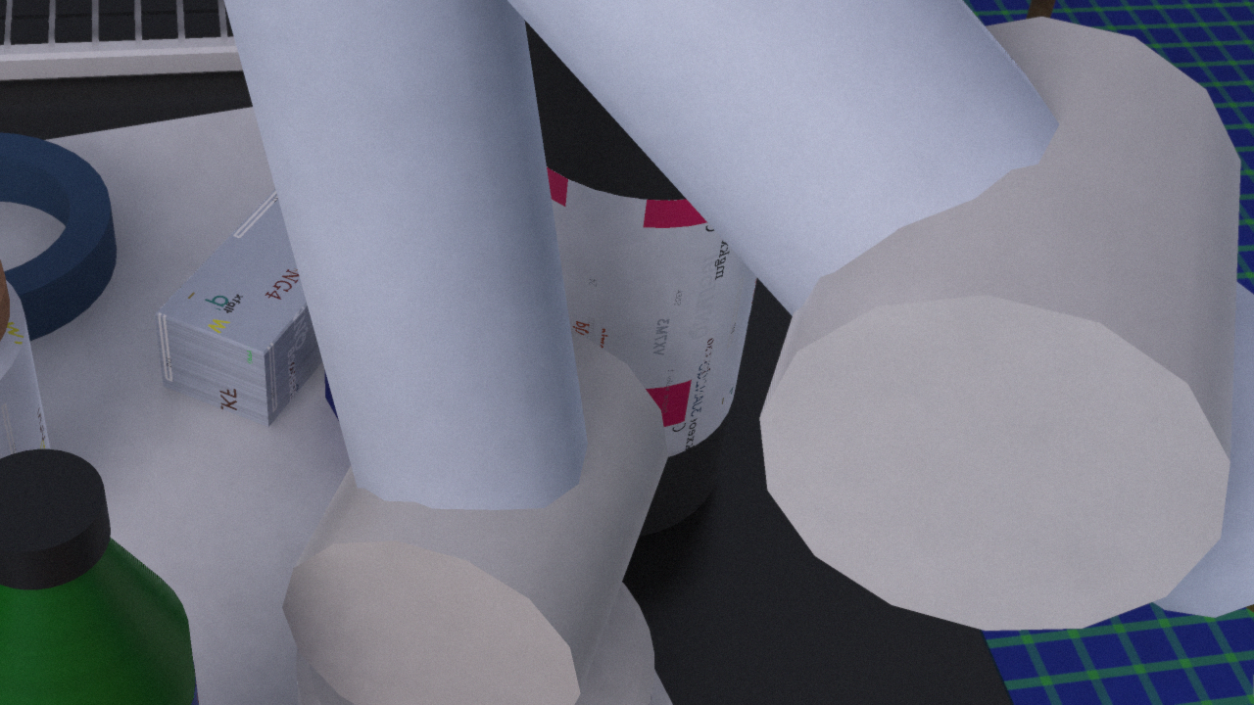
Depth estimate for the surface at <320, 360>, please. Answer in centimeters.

67.0 cm

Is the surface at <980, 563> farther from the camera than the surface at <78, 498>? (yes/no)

no

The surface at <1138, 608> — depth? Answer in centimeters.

158.0 cm

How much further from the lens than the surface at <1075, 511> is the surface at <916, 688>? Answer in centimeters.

27.4 cm

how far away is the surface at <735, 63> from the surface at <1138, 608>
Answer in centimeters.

137.5 cm

